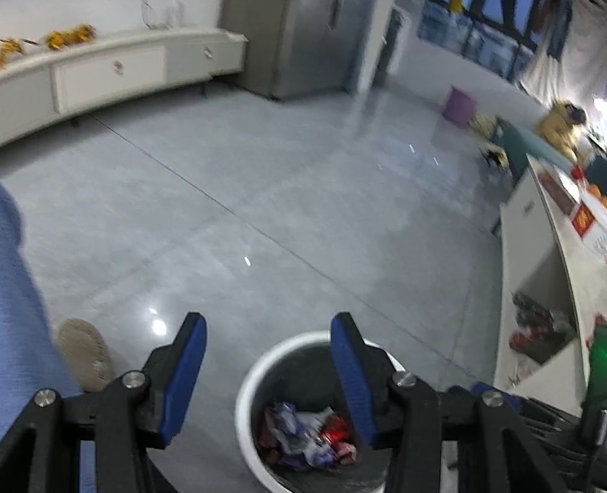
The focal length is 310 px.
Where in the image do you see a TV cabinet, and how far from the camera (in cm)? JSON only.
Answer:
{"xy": [70, 83], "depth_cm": 92.3}

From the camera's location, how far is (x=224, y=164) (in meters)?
1.177

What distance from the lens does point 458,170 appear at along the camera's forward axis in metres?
1.841

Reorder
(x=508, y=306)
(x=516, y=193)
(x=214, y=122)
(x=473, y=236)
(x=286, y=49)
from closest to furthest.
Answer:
(x=508, y=306)
(x=516, y=193)
(x=473, y=236)
(x=214, y=122)
(x=286, y=49)

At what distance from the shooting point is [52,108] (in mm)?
913

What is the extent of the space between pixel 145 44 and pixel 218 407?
1528mm

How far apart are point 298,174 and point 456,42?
3259 mm

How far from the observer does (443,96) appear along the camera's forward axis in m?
3.224

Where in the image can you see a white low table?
[579,302]

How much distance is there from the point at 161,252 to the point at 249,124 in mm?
976

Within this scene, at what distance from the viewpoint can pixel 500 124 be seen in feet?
8.621

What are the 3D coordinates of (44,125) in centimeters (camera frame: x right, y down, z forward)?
(-109.9, -52.4, 91.9)

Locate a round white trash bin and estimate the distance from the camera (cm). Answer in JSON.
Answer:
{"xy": [246, 409], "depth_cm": 32.7}

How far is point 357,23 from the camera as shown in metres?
1.932

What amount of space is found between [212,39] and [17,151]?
1.202m

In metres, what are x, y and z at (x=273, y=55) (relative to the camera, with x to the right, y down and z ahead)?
(-0.152, -1.143, 1.620)

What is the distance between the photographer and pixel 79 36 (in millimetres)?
898

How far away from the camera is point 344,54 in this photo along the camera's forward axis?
2078 millimetres

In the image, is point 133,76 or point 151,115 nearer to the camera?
point 133,76

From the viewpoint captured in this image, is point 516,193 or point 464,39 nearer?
point 516,193
